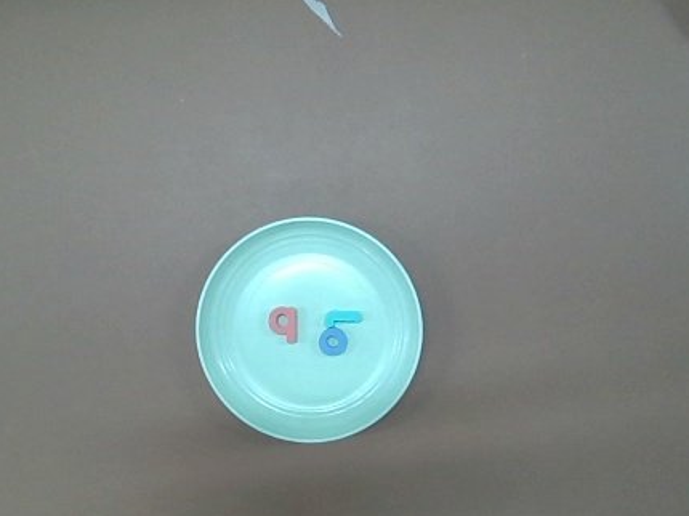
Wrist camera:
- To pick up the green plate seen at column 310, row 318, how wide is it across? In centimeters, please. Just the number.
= 19.7
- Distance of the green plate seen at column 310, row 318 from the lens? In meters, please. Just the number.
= 0.558
